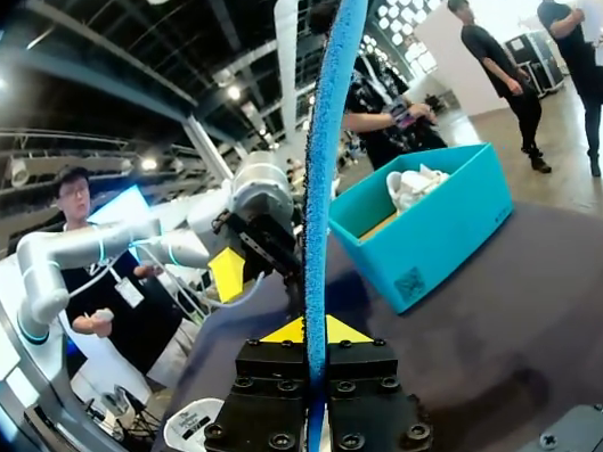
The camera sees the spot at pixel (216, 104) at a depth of 596.3 cm.
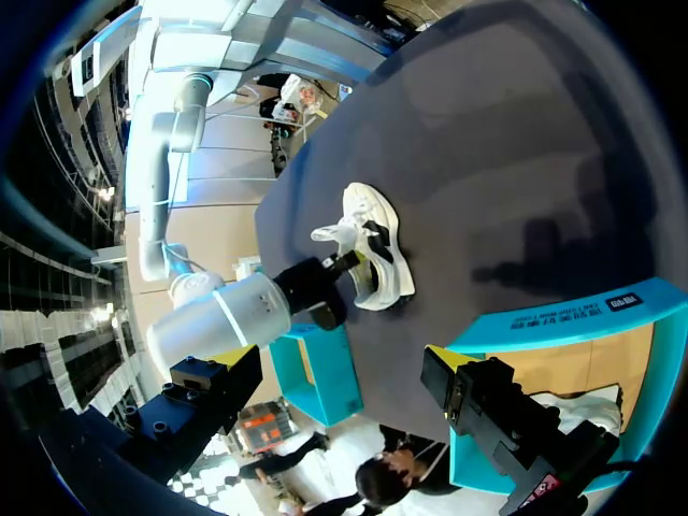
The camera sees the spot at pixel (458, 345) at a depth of 24.8 cm.
